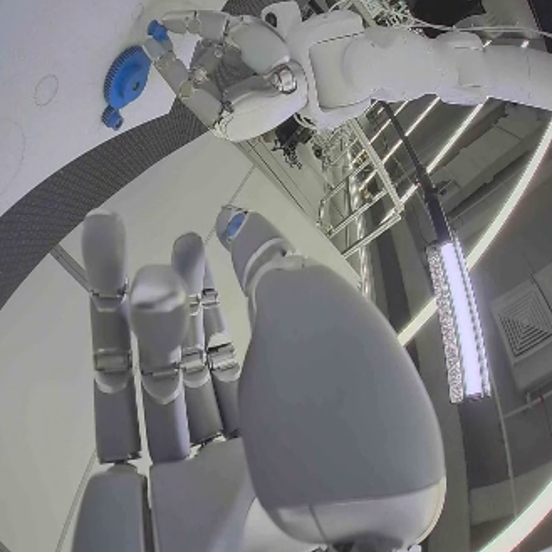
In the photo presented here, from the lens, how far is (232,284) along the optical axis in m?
1.092

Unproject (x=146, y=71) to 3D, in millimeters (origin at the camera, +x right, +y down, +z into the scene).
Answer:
(-137, -183, 186)

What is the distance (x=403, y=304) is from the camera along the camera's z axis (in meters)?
2.564

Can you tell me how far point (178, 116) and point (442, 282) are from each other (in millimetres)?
766

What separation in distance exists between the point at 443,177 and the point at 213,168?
8.622ft

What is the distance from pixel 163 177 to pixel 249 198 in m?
0.455

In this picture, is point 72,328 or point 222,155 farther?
point 222,155

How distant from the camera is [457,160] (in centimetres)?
207.6

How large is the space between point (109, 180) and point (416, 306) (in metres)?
2.860

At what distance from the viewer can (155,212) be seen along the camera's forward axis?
37.42 inches

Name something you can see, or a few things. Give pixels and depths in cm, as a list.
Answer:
- gear (128, 74): 17.0 cm

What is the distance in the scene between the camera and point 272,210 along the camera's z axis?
1.266 metres

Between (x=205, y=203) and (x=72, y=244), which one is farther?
(x=205, y=203)

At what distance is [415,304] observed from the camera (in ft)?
7.901

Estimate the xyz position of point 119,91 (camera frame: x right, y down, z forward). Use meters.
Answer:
(-0.160, -0.160, 0.175)

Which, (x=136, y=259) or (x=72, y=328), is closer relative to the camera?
(x=72, y=328)

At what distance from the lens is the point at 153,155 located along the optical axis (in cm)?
39.7

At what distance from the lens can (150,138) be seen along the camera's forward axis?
337mm
